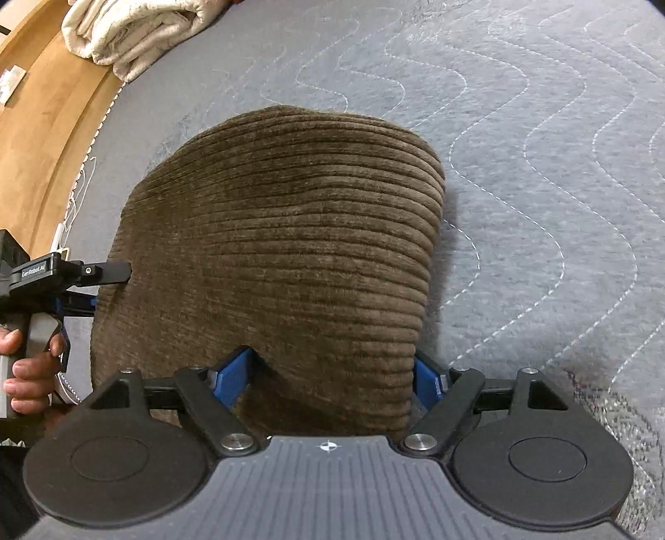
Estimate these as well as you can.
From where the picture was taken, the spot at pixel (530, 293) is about 15.9 centimetres away.
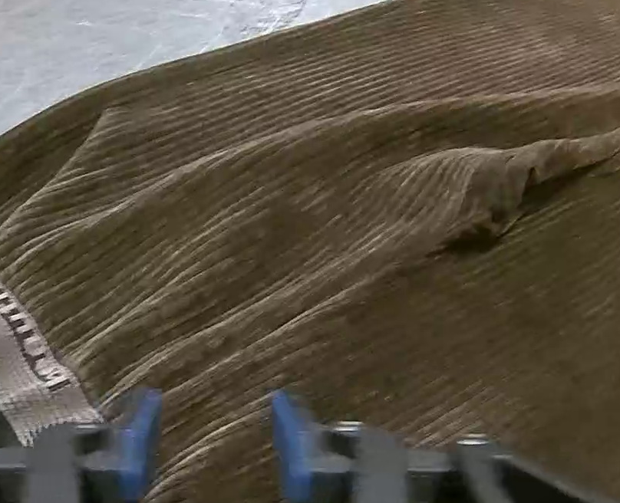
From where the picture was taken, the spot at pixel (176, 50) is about 46.1 centimetres away.
